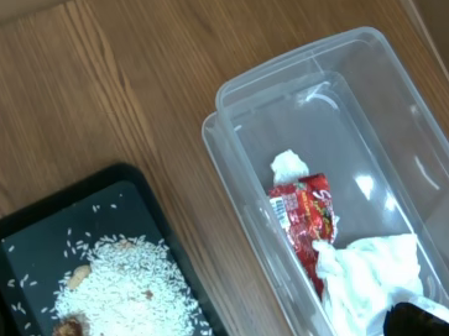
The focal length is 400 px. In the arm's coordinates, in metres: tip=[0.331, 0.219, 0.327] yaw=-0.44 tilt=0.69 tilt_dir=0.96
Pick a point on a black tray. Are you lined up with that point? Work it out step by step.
Black tray: pixel (16, 248)
Going straight down, the gripper lands at: (148, 279)
Gap right in the image ~ -0.133 m
Gap up in the image ~ 0.028 m
Image right, in the arm's axes = (cos(yaw), sin(yaw)) = (cos(-0.44), sin(-0.44)) = (0.905, -0.426)
Image up, in the arm's axes = (-sin(yaw), cos(yaw)) = (0.426, 0.905)
Move = gap right * image right + gap up * image up = -0.133 * (0.905, -0.426) + 0.028 * (0.426, 0.905) = (-0.108, 0.082) m
New position = tip + move = (0.331, 0.219) + (-0.108, 0.082) = (0.223, 0.301) m
Distance to move = sqrt((-0.108)**2 + 0.082**2) = 0.136 m
Lined up (within 0.02 m)? 0.136 >= 0.02, so no
